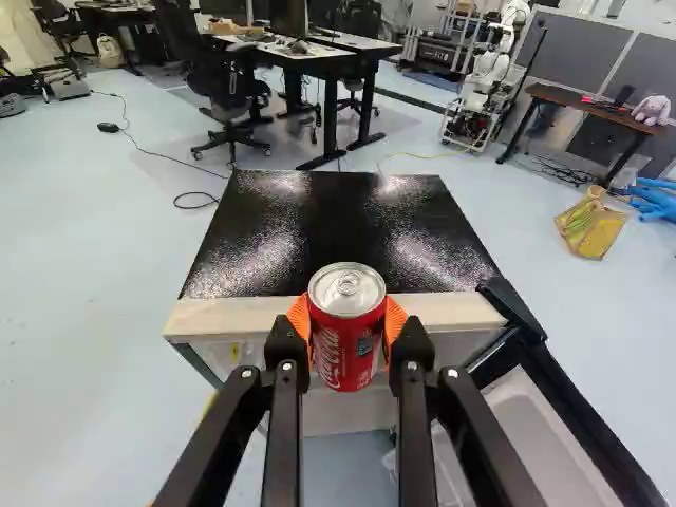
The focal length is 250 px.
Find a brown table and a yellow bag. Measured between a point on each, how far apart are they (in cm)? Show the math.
Brown table: pixel (581, 102), depth ≈ 205.8 cm
Yellow bag: pixel (593, 227), depth ≈ 158.9 cm
Offset in the image plane ≈ 119.3 cm
Depth offset = 205.8 - 158.9 = 46.9 cm
Total distance = √(offset in the image plane² + depth offset²) = √(119.3² + 46.9²) = 128.2 cm
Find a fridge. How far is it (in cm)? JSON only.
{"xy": [243, 314], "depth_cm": 31.5}
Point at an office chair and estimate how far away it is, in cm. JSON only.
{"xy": [223, 94], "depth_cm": 169.3}
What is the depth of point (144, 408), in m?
0.90
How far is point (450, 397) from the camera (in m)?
0.11
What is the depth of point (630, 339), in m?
1.28
